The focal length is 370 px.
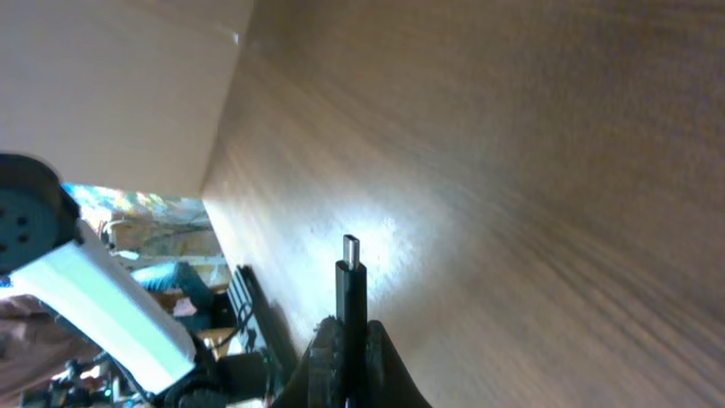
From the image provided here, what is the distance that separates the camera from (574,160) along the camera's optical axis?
0.832 feet

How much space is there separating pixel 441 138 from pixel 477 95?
5.0 centimetres

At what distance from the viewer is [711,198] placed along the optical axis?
0.199 metres

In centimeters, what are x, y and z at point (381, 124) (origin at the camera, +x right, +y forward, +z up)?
(2.5, 41.4, 8.8)

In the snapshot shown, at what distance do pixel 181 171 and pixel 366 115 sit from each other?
61.1 centimetres

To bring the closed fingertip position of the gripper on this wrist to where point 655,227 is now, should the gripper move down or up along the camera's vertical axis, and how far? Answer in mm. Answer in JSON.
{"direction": "up", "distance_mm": 20}

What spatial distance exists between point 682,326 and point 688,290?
2.0 cm

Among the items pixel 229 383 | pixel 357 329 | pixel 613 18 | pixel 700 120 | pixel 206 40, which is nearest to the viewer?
pixel 357 329

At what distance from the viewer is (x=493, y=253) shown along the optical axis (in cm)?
29.4

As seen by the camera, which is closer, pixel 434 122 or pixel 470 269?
pixel 470 269

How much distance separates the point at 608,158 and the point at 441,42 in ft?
0.635

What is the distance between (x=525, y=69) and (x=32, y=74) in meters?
0.822

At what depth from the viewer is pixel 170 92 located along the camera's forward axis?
77.4cm

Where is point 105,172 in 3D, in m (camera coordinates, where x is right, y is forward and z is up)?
(-0.553, 0.796, 0.065)

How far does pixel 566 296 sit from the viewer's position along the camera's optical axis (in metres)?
0.249

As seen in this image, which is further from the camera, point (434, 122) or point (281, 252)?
point (281, 252)

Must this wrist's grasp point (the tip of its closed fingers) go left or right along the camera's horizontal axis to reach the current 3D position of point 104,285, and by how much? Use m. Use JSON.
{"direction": "left", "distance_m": 0.227}

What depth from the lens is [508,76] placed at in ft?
0.982

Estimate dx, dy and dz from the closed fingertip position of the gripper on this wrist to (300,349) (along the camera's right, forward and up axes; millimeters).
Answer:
(-79, 403, -165)

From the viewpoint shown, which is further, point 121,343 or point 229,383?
point 229,383

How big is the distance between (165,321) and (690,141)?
0.465 meters

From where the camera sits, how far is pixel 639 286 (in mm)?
219

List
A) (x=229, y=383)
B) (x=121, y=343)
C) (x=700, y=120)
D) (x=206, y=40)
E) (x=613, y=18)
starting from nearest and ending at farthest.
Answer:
1. (x=700, y=120)
2. (x=613, y=18)
3. (x=121, y=343)
4. (x=229, y=383)
5. (x=206, y=40)

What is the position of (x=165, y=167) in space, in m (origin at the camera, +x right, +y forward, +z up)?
(-0.447, 0.847, 0.082)

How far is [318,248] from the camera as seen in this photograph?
48.5 centimetres

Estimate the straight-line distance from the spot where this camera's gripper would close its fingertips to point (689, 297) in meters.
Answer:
0.213

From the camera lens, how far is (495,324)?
287 mm
